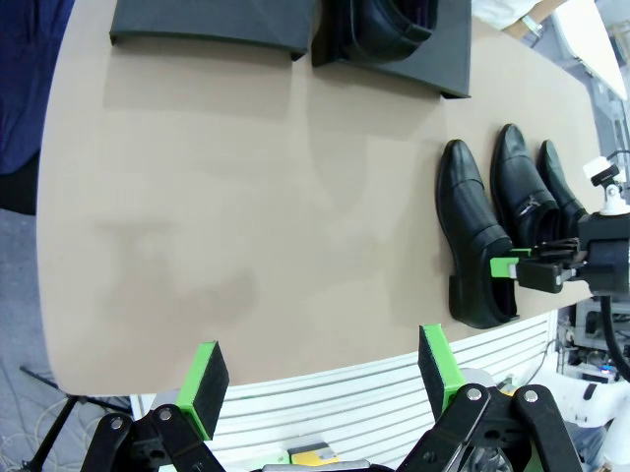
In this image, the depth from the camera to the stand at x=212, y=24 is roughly 301 millimeters.
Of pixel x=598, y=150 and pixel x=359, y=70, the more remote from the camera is pixel x=598, y=150.
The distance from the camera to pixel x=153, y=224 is 346 millimeters.
